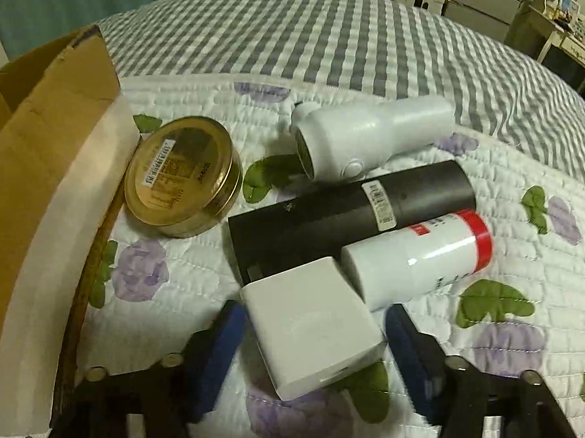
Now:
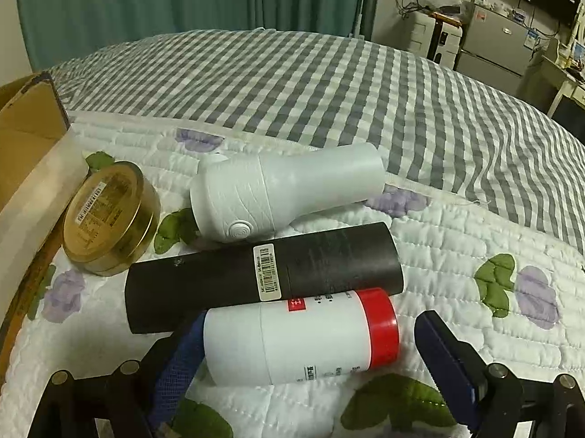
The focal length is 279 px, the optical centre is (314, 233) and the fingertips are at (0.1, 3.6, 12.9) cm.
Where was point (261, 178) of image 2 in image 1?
[370, 121]
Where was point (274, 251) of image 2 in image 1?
[382, 186]
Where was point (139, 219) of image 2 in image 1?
[232, 170]
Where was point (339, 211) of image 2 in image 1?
[415, 152]
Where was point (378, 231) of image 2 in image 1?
[453, 167]
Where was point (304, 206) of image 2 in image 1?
[400, 146]
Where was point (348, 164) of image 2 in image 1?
[428, 110]
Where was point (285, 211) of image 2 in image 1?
[388, 150]
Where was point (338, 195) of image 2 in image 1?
[423, 136]
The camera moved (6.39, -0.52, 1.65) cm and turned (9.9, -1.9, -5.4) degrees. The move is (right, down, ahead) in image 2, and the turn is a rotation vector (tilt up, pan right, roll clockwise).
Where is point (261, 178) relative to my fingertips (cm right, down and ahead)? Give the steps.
Same point in image 1: (370, 121)
Lens distortion: small
Without the rotation = (370, 121) rotated by (-9.9, 1.9, 5.4) degrees = (384, 179)
Disparity in x = 384 − 261 = 123 px
Pixels from centre = 384 − 314 = 70 px
Depth = (focal length × move right − pixels from centre × move ahead) ÷ disparity = (279 × 6.39 − 70 × 1.65) ÷ 123 = (1782.81 − 115.5) ÷ 123 = 1667.31 ÷ 123 = 13.6 cm
Right of the camera = (x − centre x) × depth ÷ focal length = (261 − 314) × 13.6 ÷ 279 = -2.6 cm
Down from the camera = (y − centre y) × depth ÷ focal length = (178 − 233) × 13.6 ÷ 279 = -2.7 cm
From the fingertips = (right, down, depth) − fingertips = (-2.6, -2.7, 13.6) − (0.1, 3.6, 12.9) = (-2.7, -6.3, 0.7) cm
Would the fingertips close on that exact spot? no
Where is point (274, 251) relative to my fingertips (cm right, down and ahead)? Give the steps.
Same point in image 1: (382, 186)
Lens distortion: small
Without the rotation = (382, 186) rotated by (-9.9, 1.9, 5.4) degrees = (393, 241)
Disparity in x = 393 − 274 = 119 px
Pixels from centre = 393 − 314 = 79 px
Depth = (focal length × move right − pixels from centre × move ahead) ÷ disparity = (279 × 6.39 − 79 × 1.65) ÷ 119 = (1782.81 − 130.35) ÷ 119 = 1652.46 ÷ 119 = 13.9 cm
Right of the camera = (x − centre x) × depth ÷ focal length = (274 − 314) × 13.9 ÷ 279 = -2.0 cm
Down from the camera = (y − centre y) × depth ÷ focal length = (251 − 233) × 13.9 ÷ 279 = 0.9 cm
From the fingertips = (right, down, depth) − fingertips = (-2.0, 0.9, 13.9) − (0.1, 3.6, 12.9) = (-2.1, -2.7, 1.0) cm
Would the fingertips close on that exact spot? no
